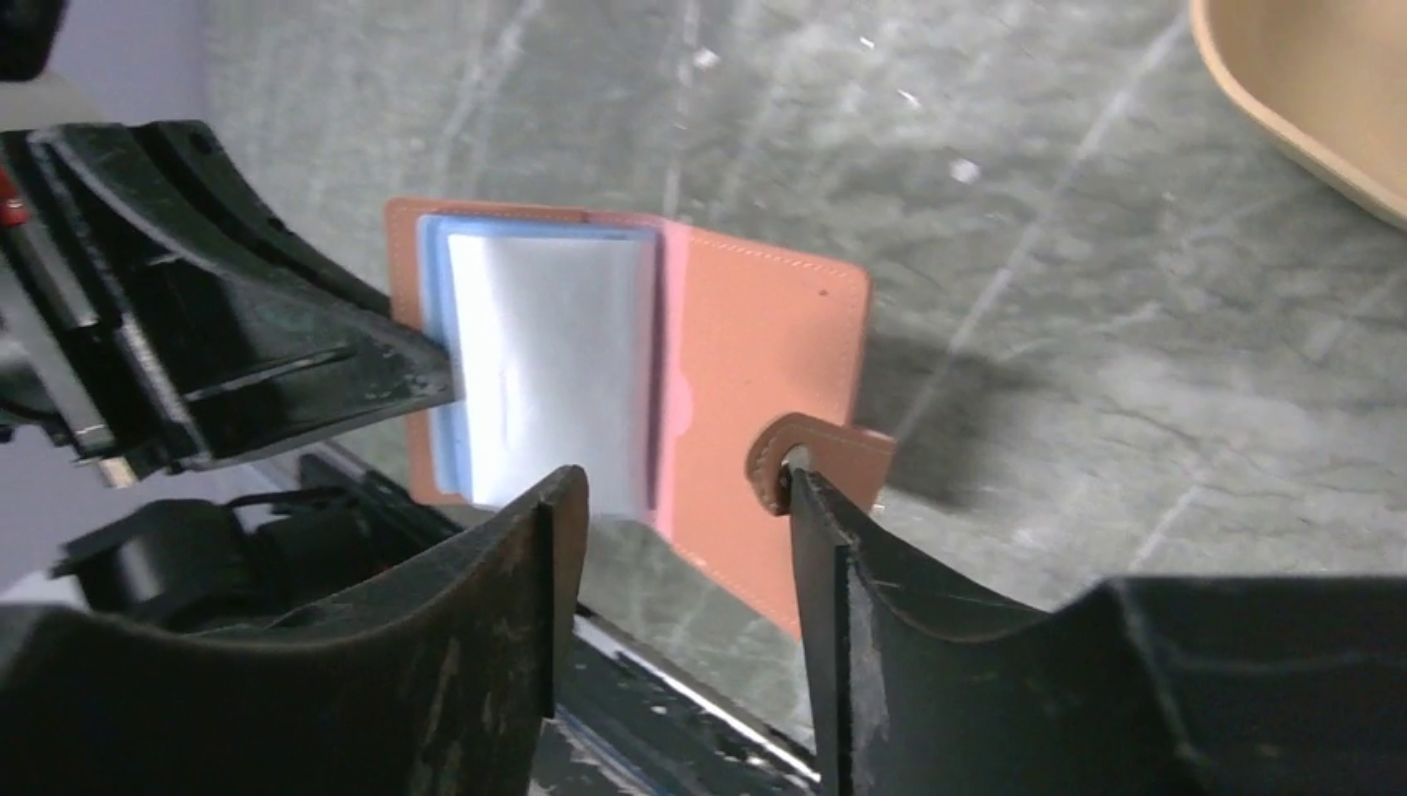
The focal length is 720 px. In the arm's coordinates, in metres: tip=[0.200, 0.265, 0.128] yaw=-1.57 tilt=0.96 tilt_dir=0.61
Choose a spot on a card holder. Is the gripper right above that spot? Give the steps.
Card holder: pixel (764, 314)
Where the gripper would land: (922, 415)
Error right in the image: about -0.009 m
Error up in the image: about 0.034 m
Image right, in the arm's axes = (cos(yaw), sin(yaw)) = (cos(-1.57), sin(-1.57)) = (0.001, -1.000)
Image up, in the arm's axes = (-sin(yaw), cos(yaw)) = (1.000, 0.001)
Move = error right * image right + error up * image up = -0.009 * (0.001, -1.000) + 0.034 * (1.000, 0.001) = (0.034, 0.009) m
Goal = tip + move = (0.200, 0.265) + (0.034, 0.009) = (0.234, 0.274) m
Distance to move = sqrt(0.034^2 + 0.009^2) = 0.035 m
Lined up (within 0.02 m)? 0.035 >= 0.02, so no
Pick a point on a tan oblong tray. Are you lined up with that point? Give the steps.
Tan oblong tray: pixel (1306, 57)
Where the gripper would land: (922, 415)
Error right in the image: about 0.092 m
Error up in the image: about 0.094 m
Image right, in the arm's axes = (cos(yaw), sin(yaw)) = (cos(-1.57), sin(-1.57)) = (0.001, -1.000)
Image up, in the arm's axes = (-sin(yaw), cos(yaw)) = (1.000, 0.001)
Move = error right * image right + error up * image up = 0.092 * (0.001, -1.000) + 0.094 * (1.000, 0.001) = (0.094, -0.092) m
Goal = tip + move = (0.200, 0.265) + (0.094, -0.092) = (0.294, 0.173) m
Distance to move = sqrt(0.094^2 + (-0.092)^2) = 0.132 m
Lined up (within 0.02 m)? 0.132 >= 0.02, so no
